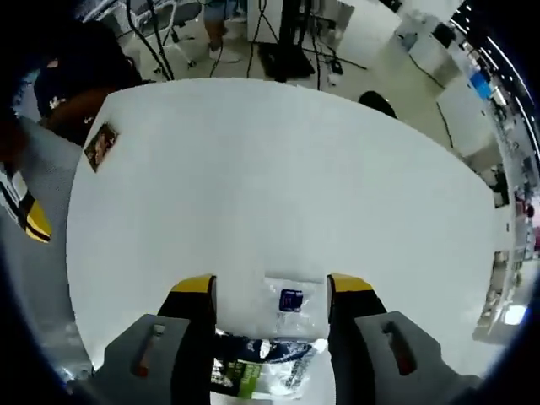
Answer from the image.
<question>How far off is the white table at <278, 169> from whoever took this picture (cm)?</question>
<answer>17.2</answer>
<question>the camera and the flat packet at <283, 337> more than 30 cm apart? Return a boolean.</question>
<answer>False</answer>
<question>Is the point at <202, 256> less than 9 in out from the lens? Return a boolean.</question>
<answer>True</answer>
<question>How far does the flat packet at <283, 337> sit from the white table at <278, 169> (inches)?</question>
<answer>6.8</answer>
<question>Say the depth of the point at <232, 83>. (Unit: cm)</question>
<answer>18.7</answer>
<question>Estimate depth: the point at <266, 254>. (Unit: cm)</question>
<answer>15.6</answer>
